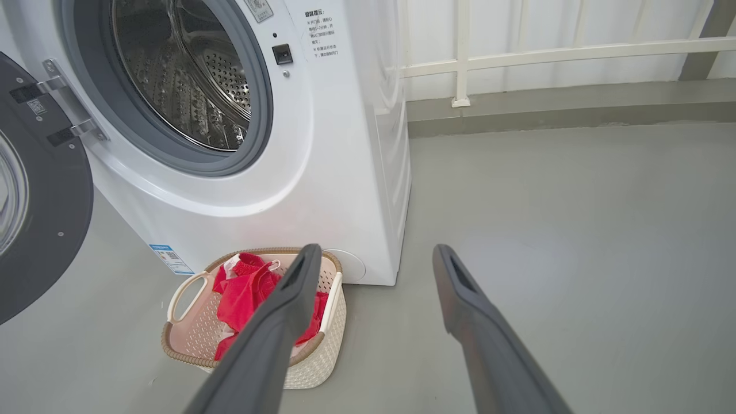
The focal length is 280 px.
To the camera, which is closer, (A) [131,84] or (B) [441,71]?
(A) [131,84]

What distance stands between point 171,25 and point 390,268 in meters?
0.825

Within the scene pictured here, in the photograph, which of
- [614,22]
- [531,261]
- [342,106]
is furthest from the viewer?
[614,22]

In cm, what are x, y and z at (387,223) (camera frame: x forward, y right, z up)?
(54.0, 3.8, 1.3)

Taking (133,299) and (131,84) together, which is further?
(133,299)

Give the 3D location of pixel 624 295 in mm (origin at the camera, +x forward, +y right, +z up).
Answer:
(553, 519, -131)

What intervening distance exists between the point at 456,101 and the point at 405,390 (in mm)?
1173

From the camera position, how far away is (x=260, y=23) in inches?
13.70

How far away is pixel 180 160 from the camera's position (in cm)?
52.5

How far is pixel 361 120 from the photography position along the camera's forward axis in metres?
0.387

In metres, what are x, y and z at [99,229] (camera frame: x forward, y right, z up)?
(1.141, -1.119, 0.003)

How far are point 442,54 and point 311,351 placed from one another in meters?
1.285

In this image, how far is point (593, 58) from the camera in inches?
41.78

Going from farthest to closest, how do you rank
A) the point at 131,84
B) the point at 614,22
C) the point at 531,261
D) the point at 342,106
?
the point at 614,22, the point at 531,261, the point at 131,84, the point at 342,106

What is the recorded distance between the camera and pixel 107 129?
513 millimetres

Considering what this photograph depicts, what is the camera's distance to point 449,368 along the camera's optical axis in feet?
1.664

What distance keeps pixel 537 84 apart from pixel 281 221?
4.493ft

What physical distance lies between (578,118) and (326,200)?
1129 mm

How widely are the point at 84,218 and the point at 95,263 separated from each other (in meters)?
0.642

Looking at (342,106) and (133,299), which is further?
(133,299)

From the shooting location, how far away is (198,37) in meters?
0.731

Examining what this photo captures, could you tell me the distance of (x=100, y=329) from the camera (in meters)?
0.725

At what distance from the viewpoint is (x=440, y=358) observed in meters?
0.524
